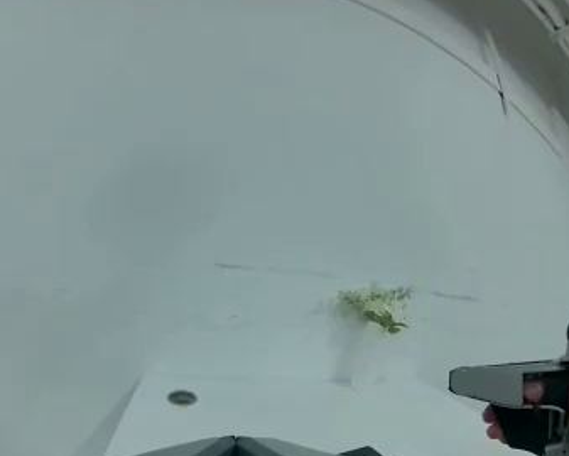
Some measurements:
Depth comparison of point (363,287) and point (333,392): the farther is point (363,287).
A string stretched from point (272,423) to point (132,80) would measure 95 cm.
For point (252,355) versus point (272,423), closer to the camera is point (272,423).
